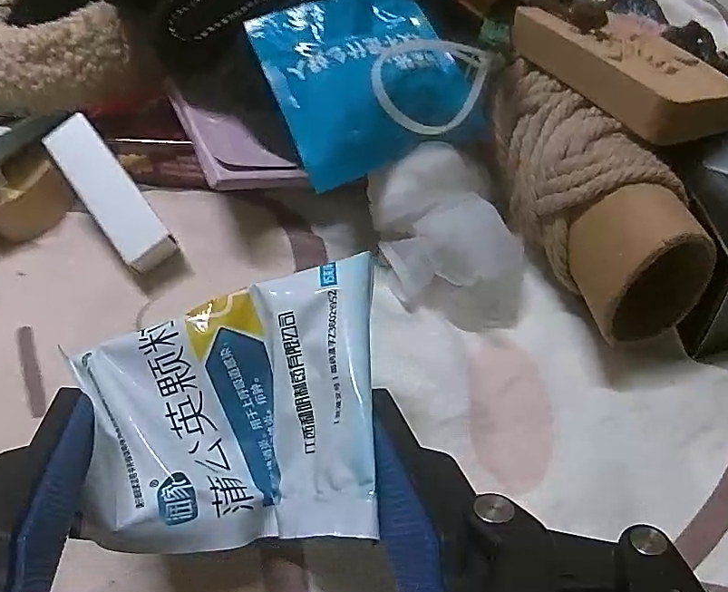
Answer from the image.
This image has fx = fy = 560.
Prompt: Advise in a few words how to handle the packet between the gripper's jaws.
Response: Grip gently to avoid bursting it.

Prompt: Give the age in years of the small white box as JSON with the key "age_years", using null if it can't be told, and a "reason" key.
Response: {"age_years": null, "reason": "The photo does not show how old the box is."}

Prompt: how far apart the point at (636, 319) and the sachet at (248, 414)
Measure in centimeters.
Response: approximately 11.4 cm

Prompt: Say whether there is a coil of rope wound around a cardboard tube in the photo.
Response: Yes, a beige rope is wound around a brown tube.

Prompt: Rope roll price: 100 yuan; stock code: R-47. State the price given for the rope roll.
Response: The rope roll's price is 100 yuan.

